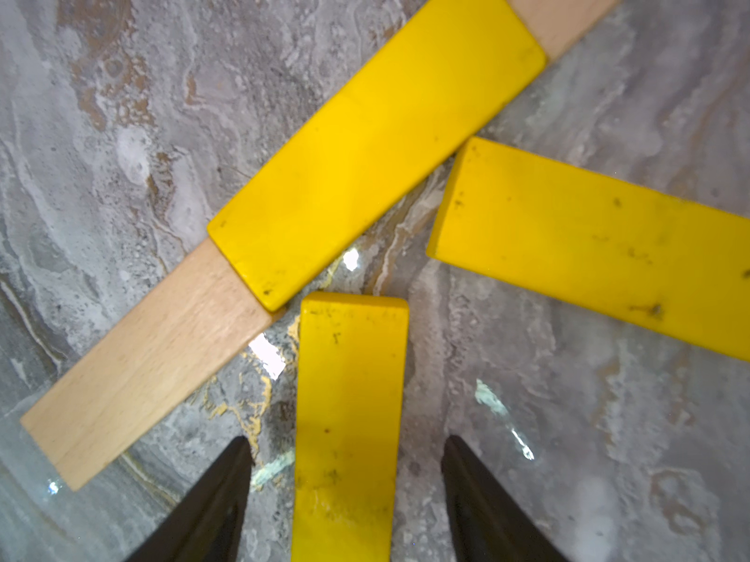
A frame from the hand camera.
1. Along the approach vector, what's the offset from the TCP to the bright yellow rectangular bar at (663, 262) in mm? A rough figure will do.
6 millimetres
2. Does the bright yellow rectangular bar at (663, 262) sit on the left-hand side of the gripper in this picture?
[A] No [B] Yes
[A] No
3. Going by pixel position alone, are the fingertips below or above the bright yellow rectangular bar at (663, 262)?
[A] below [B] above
[A] below
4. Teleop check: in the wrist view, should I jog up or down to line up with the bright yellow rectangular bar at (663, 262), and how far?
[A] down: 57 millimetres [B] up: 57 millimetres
[B] up: 57 millimetres
